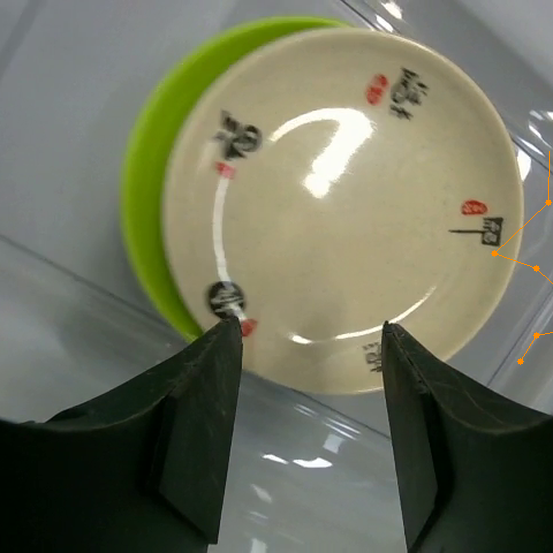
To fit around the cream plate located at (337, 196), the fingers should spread 163 millimetres.
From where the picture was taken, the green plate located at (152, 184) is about 175 millimetres away.
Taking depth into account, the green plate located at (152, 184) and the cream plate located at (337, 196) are 75 millimetres apart.
